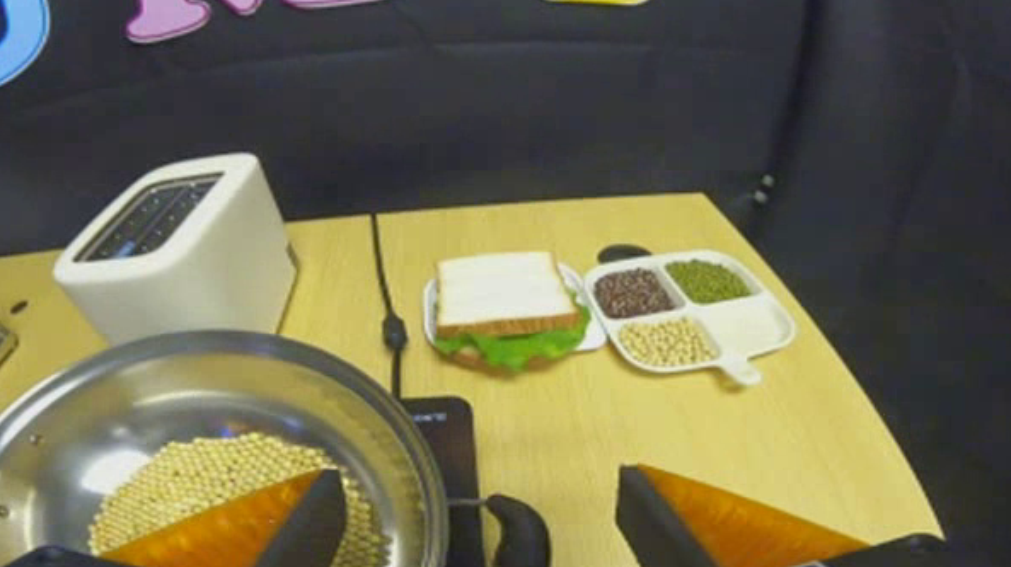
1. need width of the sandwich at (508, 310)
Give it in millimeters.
99 millimeters
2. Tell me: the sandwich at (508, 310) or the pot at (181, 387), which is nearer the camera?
the pot
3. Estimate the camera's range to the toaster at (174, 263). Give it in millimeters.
274 millimeters
